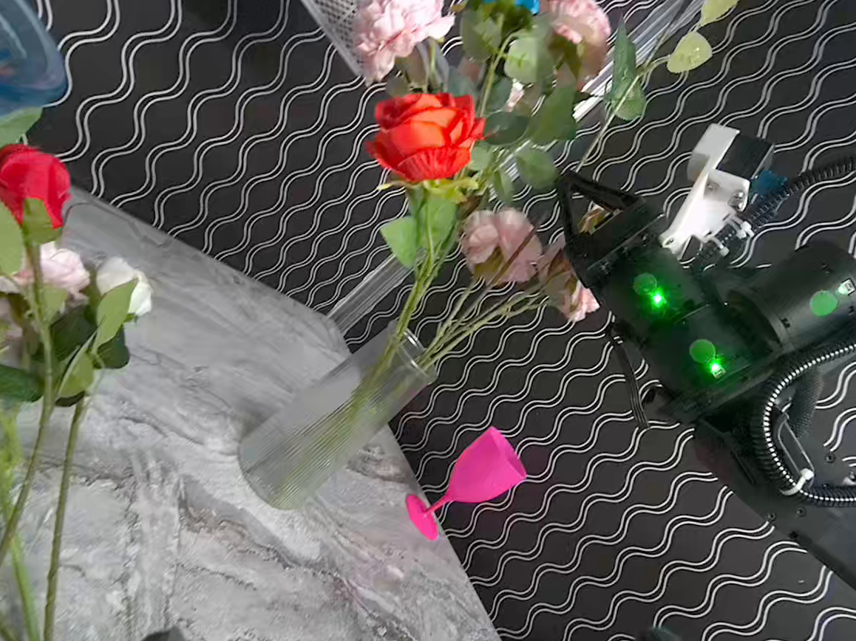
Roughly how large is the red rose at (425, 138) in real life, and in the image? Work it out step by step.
True size ~ 7.2 cm
Edge pixels: (376, 138), (480, 138)
Size in the image = 480 - 376 = 104 px
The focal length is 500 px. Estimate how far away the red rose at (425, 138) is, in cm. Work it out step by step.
Distance = focal length * true size / size in the image = 500 * 7.2 / 104 = 34.6 cm
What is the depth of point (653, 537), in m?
0.70
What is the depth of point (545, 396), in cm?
80.6
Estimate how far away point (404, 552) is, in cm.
65.1
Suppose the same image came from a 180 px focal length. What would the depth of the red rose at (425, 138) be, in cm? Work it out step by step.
Distance = focal length * true size / size in the image = 180 * 7.2 / 104 = 12.5 cm
